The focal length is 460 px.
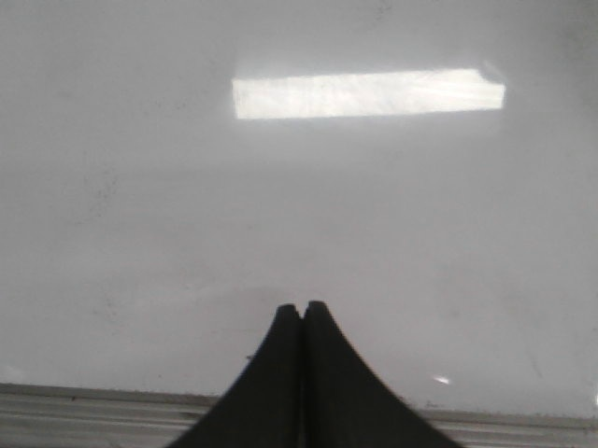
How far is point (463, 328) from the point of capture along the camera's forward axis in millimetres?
157

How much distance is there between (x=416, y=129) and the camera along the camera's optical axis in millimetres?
171

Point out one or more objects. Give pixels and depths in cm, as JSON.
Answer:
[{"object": "board", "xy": [374, 215], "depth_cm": 16.7}]

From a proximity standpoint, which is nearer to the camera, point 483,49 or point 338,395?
point 338,395

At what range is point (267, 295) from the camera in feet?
0.544

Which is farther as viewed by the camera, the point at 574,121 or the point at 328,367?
the point at 574,121

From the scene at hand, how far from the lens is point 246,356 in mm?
161

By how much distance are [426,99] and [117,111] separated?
4.73 inches

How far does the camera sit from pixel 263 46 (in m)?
0.181

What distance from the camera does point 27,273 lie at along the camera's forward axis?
0.571 feet

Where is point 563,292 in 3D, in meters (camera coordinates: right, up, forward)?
(0.089, -0.027, 0.158)

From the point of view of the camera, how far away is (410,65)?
17.5 cm

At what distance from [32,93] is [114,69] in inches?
1.30

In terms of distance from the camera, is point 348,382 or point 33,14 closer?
point 348,382

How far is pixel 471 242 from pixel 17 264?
16.9 centimetres

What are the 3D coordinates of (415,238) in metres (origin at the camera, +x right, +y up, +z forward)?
(0.040, -0.009, 0.164)

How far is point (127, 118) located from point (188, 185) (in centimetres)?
3.7

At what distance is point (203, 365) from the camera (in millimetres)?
161
